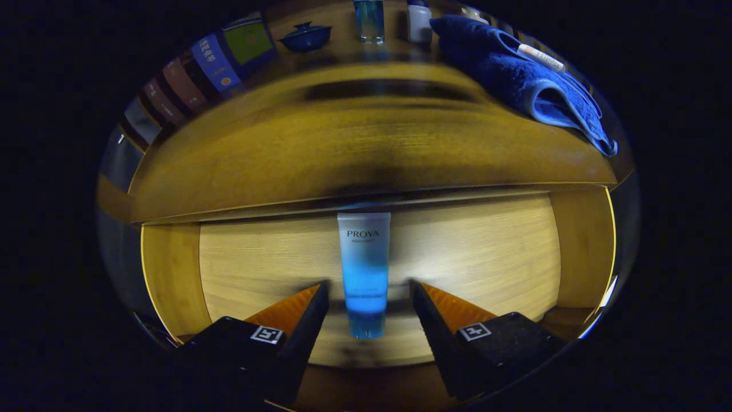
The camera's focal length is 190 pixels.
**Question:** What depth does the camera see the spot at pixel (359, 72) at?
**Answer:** Looks like 4.8in.

